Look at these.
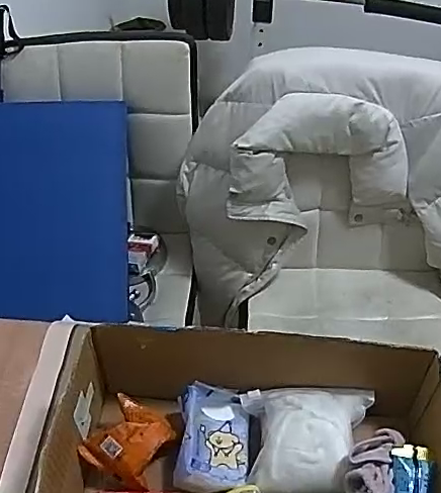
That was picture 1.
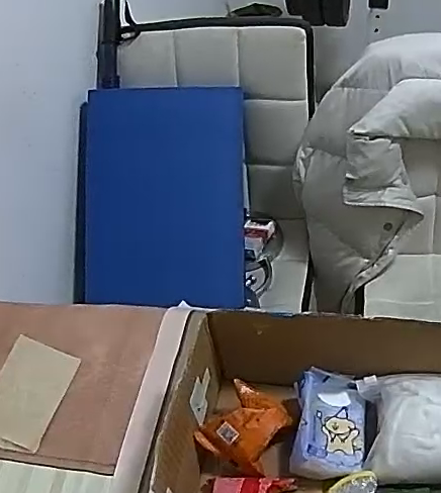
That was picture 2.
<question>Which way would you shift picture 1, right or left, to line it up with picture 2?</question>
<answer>right</answer>
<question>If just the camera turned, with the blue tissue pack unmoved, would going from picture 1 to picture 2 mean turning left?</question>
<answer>yes</answer>
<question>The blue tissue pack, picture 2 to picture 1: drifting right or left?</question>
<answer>left</answer>
